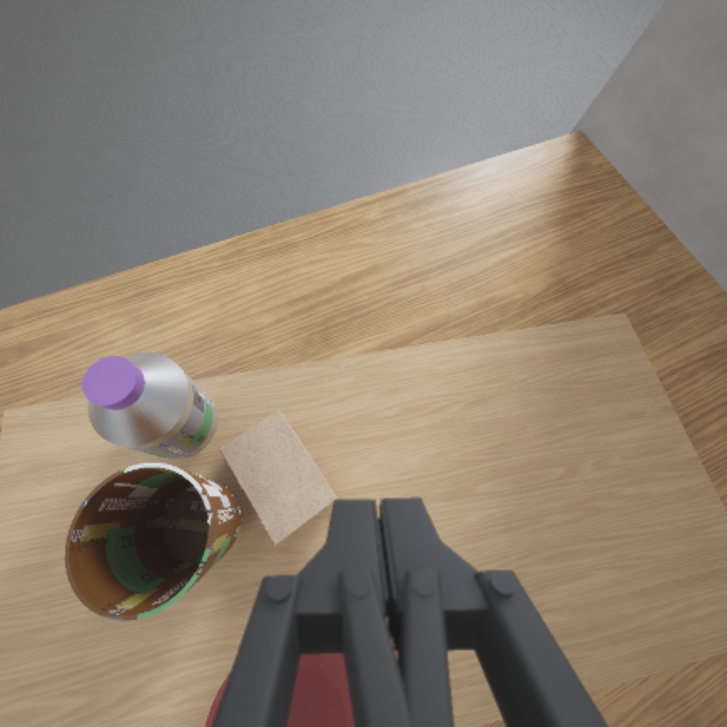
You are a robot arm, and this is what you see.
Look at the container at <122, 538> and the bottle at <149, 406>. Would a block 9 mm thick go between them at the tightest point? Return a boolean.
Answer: True
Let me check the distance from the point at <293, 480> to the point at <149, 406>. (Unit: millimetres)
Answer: 127 mm.
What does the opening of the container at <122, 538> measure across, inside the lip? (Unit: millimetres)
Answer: 70 mm.
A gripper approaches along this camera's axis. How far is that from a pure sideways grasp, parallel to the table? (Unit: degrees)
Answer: 69 degrees.
